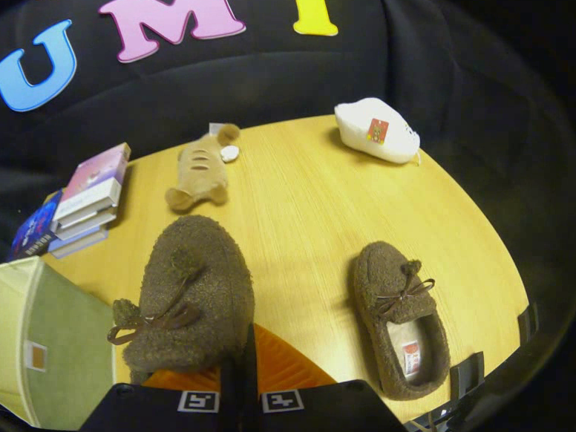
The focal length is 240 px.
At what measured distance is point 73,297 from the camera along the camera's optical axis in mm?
198

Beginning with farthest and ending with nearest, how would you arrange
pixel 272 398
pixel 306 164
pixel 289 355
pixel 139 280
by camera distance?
pixel 306 164 → pixel 139 280 → pixel 289 355 → pixel 272 398

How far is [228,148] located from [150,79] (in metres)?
0.34

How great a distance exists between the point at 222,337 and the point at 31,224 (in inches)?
27.15

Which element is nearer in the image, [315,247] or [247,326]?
[247,326]

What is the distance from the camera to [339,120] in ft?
1.57

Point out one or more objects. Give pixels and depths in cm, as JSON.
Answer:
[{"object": "brown slipper", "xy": [191, 295], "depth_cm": 11.5}]

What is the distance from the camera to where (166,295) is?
113 millimetres

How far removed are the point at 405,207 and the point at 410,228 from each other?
0.05m

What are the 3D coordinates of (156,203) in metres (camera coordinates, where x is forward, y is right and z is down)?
(0.461, -0.273, -0.035)

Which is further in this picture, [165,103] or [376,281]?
[165,103]

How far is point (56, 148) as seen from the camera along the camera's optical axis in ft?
1.61

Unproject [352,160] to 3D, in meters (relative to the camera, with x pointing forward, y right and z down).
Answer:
(0.508, 0.145, -0.137)

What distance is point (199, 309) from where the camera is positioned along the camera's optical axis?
0.11 m

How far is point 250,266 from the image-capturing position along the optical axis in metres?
0.35

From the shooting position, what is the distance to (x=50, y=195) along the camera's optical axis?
0.59 m

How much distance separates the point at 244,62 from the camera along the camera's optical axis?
1.835ft
